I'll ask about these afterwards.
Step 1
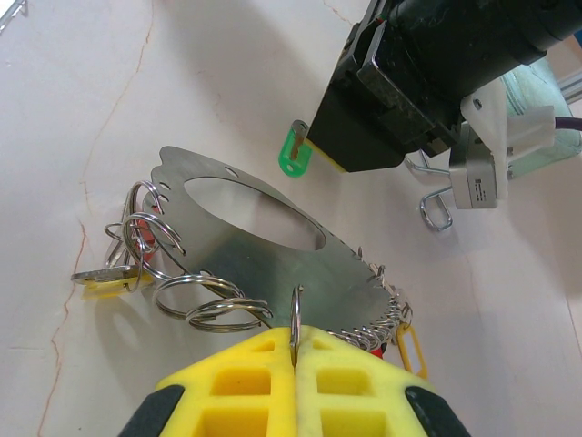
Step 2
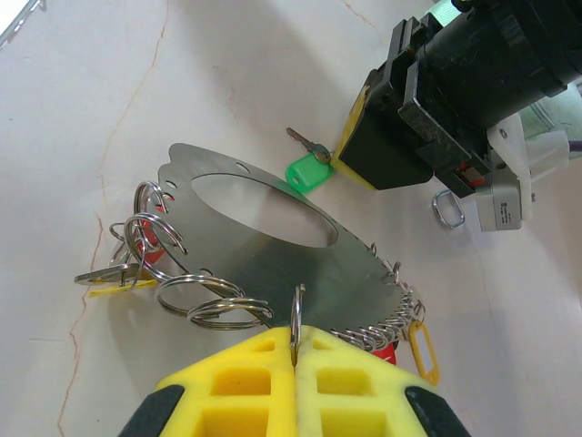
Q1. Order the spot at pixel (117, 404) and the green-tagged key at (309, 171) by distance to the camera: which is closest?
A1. the spot at pixel (117, 404)

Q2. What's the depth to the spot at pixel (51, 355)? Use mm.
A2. roughly 133 millimeters

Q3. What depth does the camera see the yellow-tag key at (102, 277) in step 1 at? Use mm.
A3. roughly 146 millimeters

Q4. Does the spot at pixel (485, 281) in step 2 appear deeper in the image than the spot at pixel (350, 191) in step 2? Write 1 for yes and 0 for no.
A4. 1

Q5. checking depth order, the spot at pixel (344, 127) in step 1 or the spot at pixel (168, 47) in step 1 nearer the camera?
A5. the spot at pixel (344, 127) in step 1

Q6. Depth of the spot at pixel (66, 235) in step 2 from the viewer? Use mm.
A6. roughly 148 millimeters

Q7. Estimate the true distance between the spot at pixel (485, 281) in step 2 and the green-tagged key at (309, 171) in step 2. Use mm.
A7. roughly 241 millimeters

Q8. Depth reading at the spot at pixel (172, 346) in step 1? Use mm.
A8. roughly 164 millimeters

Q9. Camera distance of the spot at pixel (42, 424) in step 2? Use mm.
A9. roughly 125 millimeters

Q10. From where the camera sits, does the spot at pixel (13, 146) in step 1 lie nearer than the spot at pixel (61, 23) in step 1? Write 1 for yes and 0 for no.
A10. 1

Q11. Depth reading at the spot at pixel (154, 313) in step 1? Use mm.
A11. roughly 164 millimeters

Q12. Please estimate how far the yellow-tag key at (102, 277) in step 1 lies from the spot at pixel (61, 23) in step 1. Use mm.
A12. roughly 134 millimeters

